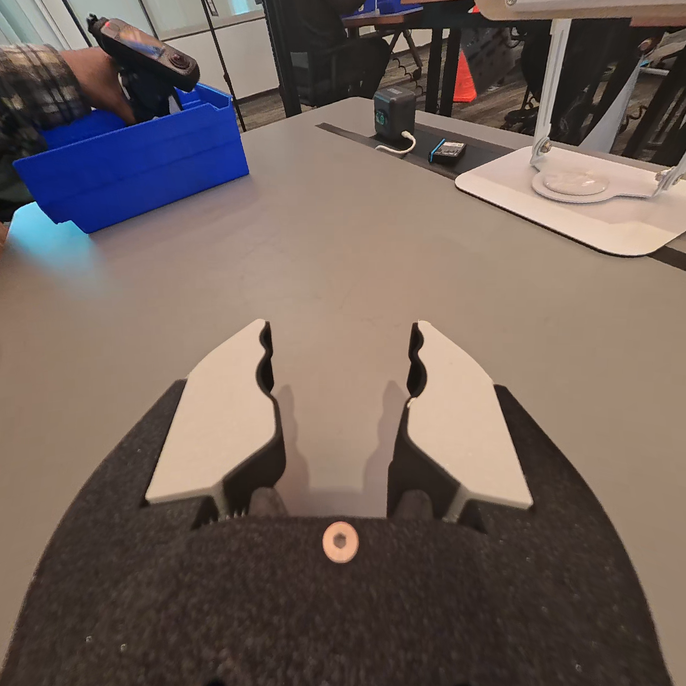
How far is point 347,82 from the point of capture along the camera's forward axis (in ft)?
6.795

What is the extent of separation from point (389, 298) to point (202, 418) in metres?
0.213

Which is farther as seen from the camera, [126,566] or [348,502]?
[348,502]

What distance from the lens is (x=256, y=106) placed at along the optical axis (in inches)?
156.11

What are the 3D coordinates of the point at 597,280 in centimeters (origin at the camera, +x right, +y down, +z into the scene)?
(21.6, -5.3, 24.4)

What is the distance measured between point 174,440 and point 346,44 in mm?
2695

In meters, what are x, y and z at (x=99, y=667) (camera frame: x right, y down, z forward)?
(-0.031, 0.041, 0.037)

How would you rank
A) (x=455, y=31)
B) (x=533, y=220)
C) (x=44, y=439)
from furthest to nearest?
(x=455, y=31) → (x=533, y=220) → (x=44, y=439)

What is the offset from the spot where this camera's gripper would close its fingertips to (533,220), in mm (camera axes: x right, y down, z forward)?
(201, -119, 159)

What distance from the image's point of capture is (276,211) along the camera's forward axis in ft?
1.303

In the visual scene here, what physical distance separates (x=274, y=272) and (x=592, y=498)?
0.987 ft

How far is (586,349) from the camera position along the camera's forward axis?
0.205 metres

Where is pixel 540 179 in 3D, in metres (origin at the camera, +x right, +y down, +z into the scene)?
(0.234, -0.194, 0.341)

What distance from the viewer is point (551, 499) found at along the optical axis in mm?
60

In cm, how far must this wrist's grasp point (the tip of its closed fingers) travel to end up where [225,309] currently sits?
18.2

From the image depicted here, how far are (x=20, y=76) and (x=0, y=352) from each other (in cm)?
35.3

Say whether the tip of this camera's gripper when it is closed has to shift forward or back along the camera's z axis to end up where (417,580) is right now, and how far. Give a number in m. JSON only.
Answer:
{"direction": "back", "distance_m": 0.099}

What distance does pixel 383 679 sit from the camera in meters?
0.036

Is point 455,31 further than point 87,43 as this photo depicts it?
No

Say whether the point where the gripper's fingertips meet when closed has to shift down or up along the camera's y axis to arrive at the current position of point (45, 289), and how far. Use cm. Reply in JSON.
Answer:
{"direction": "up", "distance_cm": 5.5}

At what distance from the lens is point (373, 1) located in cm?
211.0

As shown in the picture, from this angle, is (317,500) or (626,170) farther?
(626,170)

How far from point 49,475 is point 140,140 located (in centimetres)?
41.1

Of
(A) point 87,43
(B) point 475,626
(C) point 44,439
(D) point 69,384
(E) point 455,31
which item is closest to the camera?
(B) point 475,626

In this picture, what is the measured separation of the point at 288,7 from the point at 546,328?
2.487 metres

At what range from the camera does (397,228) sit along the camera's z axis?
1.090 ft

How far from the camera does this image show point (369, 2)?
210.9 cm
